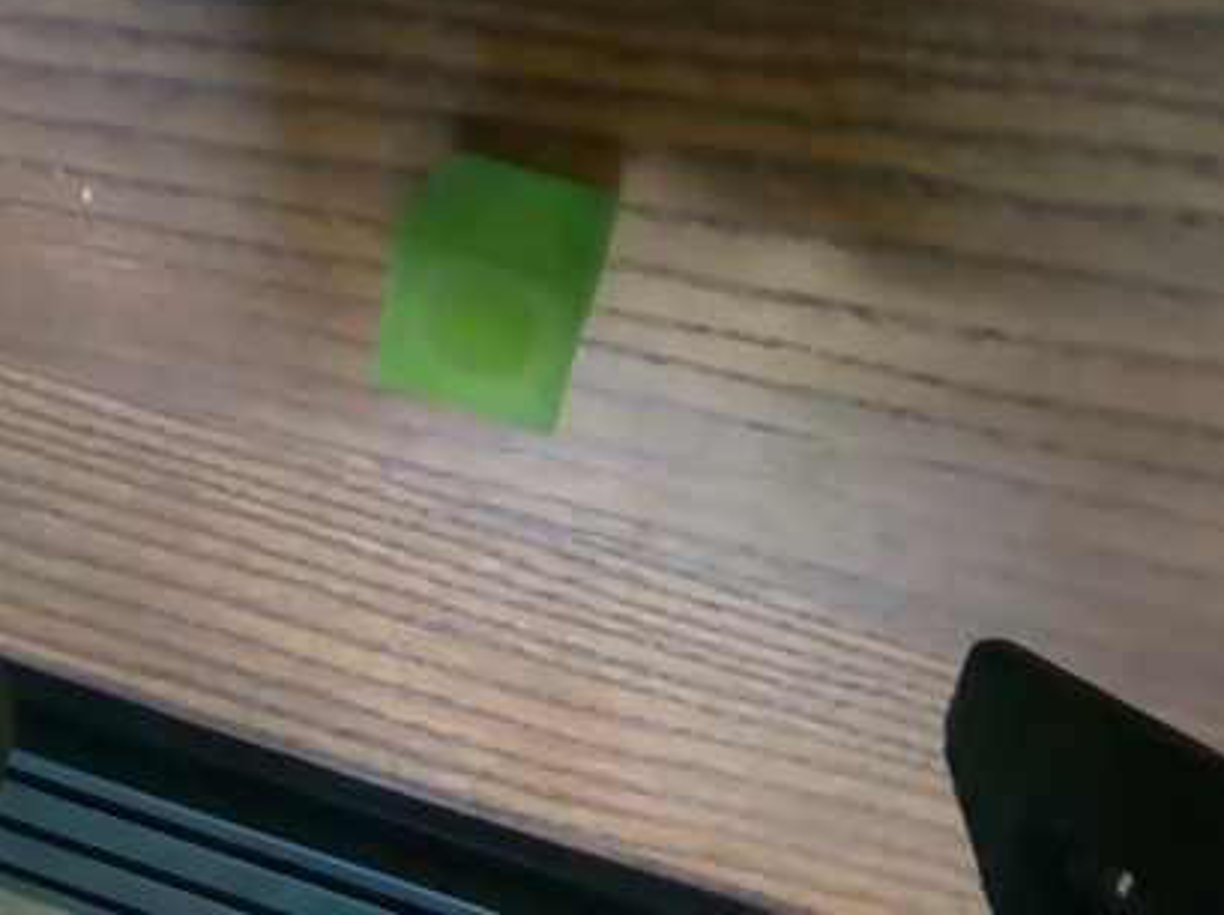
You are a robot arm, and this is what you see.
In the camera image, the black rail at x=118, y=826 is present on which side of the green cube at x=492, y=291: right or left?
Left
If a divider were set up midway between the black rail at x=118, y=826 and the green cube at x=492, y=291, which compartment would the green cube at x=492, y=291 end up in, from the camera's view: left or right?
Right
